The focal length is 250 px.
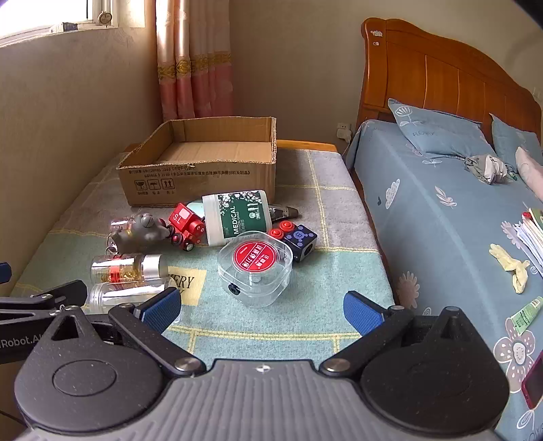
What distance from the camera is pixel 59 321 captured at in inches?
2.58

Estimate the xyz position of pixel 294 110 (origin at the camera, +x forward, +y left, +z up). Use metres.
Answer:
(1.366, -0.188, 0.727)

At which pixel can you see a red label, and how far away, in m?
[255, 268], 0.259 m

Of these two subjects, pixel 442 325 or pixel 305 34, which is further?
pixel 305 34

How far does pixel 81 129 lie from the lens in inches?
16.52

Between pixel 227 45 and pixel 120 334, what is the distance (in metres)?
1.24

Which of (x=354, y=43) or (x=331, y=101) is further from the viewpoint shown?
(x=331, y=101)

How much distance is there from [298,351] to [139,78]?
825 millimetres

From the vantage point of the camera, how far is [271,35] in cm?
106.5

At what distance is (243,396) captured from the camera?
0.152 ft

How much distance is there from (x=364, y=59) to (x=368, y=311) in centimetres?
150.9

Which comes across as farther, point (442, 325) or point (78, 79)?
point (78, 79)

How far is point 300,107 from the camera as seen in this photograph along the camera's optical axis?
1.35 m

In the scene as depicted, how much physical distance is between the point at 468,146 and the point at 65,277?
1553 millimetres

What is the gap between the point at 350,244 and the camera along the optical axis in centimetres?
34.2

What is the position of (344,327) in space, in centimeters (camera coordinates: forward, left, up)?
(24.9, -8.8, -10.1)

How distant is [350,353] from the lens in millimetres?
61

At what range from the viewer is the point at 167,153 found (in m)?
0.51
